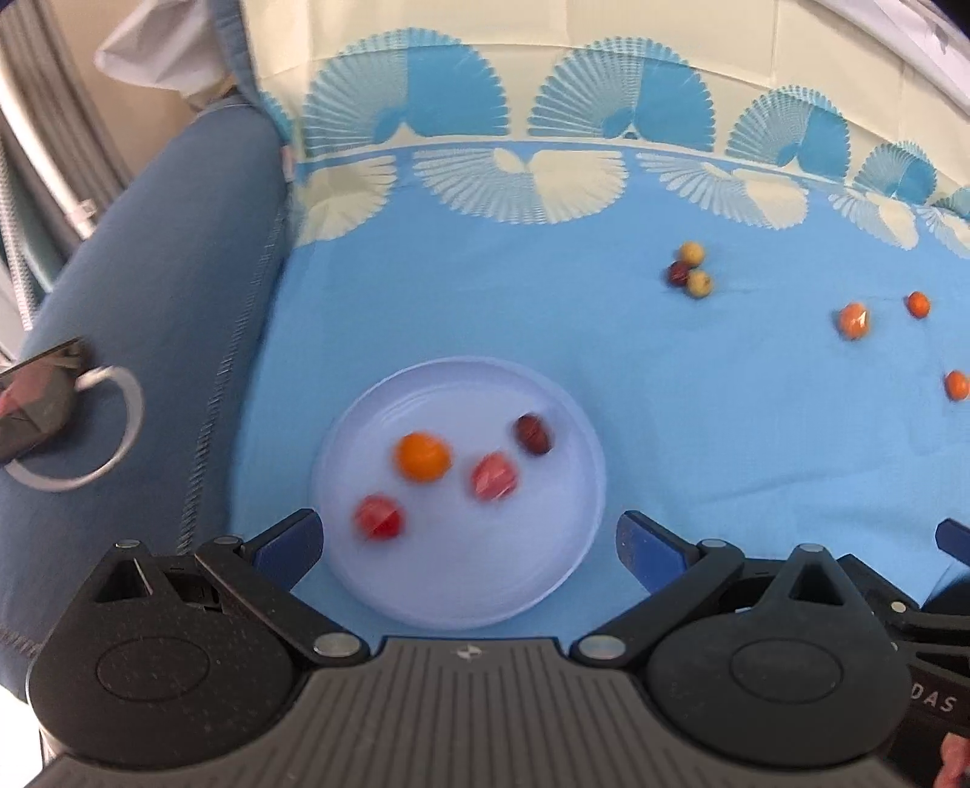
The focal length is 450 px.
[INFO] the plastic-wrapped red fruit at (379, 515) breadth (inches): 1.4
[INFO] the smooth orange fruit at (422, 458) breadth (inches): 1.5
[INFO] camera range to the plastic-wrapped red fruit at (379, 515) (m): 0.292
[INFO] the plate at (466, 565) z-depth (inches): 11.5
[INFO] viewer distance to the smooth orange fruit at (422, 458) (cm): 31.0
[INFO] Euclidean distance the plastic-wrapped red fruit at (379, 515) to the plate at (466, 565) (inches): 2.7
